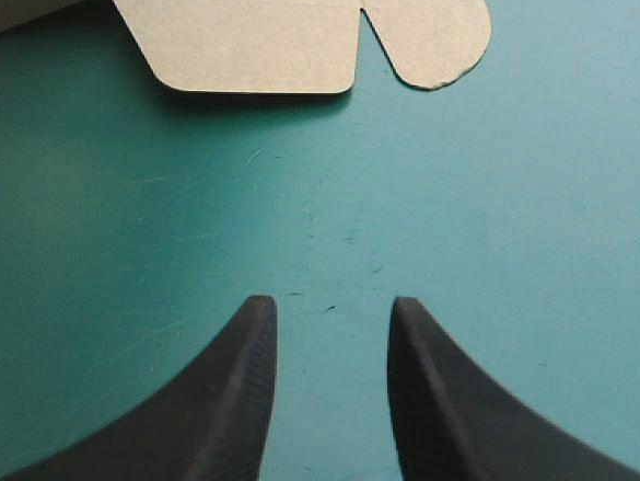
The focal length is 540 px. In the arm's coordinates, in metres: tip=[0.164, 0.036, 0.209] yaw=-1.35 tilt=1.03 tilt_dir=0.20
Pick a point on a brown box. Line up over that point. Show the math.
Brown box: at (251, 33)
Spot straight below the gripper: (314, 466)
Gap right in the picture ~ -0.053 m
Gap up in the picture ~ 0.263 m
Picture right, in the arm's axes = (cos(yaw), sin(yaw)) = (cos(-1.35), sin(-1.35)) = (0.219, -0.976)
Picture up, in the arm's axes = (-sin(yaw), cos(yaw)) = (0.976, 0.219)
Move = gap right * picture right + gap up * picture up = -0.053 * (0.219, -0.976) + 0.263 * (0.976, 0.219) = (0.245, 0.109) m
Target = tip + move = (0.164, 0.036) + (0.245, 0.109) = (0.409, 0.145) m
Distance to move = sqrt(0.245**2 + 0.109**2) = 0.268 m
Lined up already (within 0.02 m)? 0.268 >= 0.02, so no
